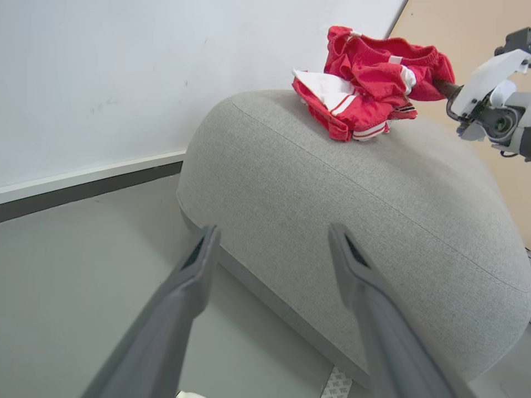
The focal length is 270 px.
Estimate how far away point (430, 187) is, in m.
0.371
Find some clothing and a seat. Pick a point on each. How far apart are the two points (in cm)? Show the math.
Clothing: at (366, 88), depth ≈ 41.0 cm
Seat: at (355, 210), depth ≈ 34.7 cm
Difference in the image plane ≈ 19.1 cm
Depth difference = 41.0 - 34.7 = 6.3 cm
Straight-line distance = sqrt(difference in the image plane^2 + depth difference^2) = sqrt(19.1^2 + 6.3^2) = 20.1 cm
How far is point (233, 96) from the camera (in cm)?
45.2
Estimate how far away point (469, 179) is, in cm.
44.1
